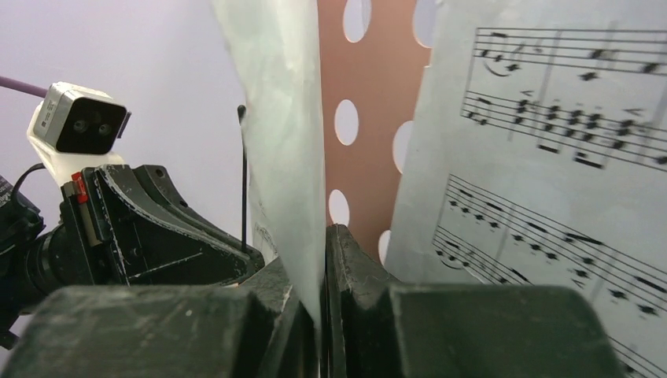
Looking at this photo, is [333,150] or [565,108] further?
[333,150]

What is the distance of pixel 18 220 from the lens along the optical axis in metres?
0.245

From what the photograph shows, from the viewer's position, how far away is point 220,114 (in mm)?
648

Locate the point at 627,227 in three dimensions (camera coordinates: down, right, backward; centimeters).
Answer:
(0.8, 5.8, -6.6)

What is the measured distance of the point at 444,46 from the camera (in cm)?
9.7

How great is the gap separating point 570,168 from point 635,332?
0.113ft

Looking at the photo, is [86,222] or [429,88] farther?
[86,222]

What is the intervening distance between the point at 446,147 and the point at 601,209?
4.3 centimetres

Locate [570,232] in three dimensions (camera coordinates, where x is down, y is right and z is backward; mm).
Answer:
(10, 53, -75)

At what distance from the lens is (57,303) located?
0.105ft

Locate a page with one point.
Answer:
(282,118)

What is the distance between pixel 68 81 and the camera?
0.507 metres

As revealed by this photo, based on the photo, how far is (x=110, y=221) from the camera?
0.709ft

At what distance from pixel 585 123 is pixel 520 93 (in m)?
0.016

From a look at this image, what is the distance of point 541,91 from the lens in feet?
0.246

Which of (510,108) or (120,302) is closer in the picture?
(120,302)

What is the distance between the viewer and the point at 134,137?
0.576 metres

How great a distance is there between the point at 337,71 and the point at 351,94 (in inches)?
0.63
